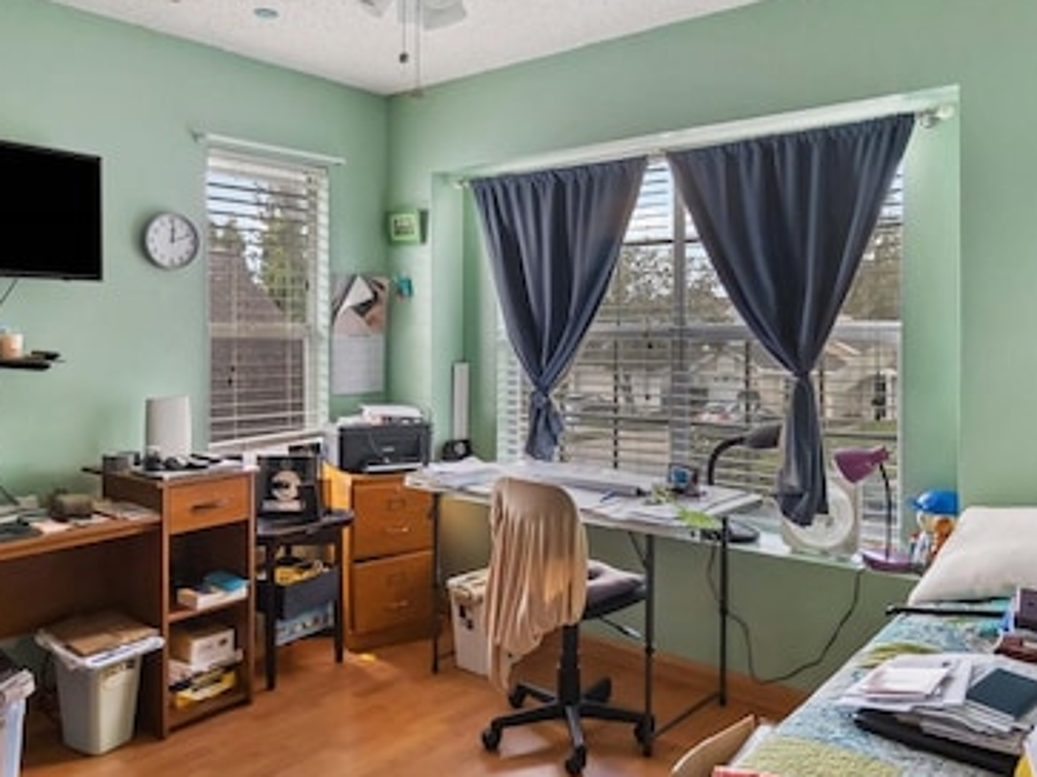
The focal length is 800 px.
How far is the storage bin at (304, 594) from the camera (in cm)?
328.7
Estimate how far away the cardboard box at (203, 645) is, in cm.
296.5
